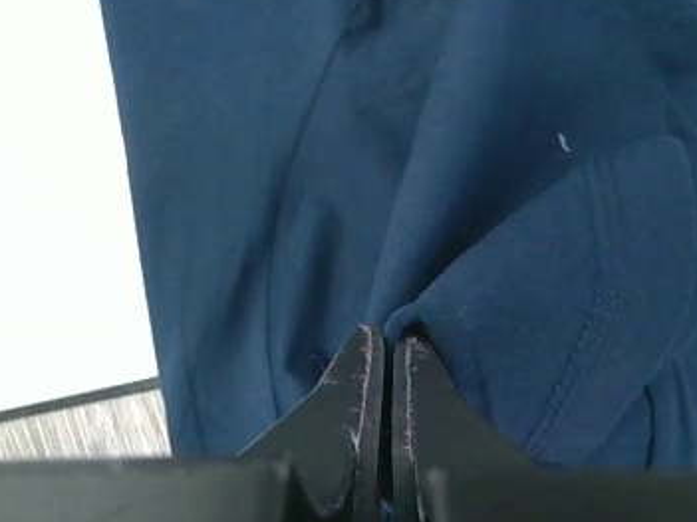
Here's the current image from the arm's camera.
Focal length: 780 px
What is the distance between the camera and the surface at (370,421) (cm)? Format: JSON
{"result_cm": 10.4}
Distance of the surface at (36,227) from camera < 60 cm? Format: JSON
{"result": true}
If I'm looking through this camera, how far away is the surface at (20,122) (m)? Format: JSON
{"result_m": 0.322}
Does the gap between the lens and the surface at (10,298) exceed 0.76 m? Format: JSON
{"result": false}
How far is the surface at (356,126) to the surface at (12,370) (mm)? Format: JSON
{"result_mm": 182}
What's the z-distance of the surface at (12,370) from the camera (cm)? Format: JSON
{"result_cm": 34.2}
